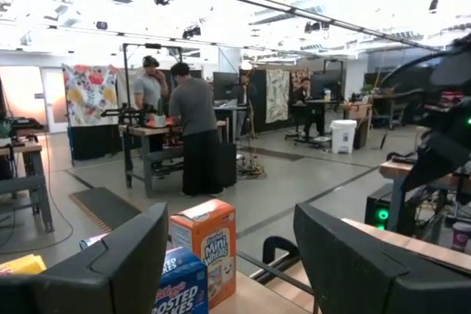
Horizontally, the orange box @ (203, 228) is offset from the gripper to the left.
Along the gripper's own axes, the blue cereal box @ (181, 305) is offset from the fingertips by 3.3 cm to the left, 13.7 cm down and 9.3 cm forward.
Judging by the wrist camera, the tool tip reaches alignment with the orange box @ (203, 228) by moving down.
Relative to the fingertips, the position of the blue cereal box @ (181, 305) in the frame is lower.
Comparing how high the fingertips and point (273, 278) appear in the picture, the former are higher.
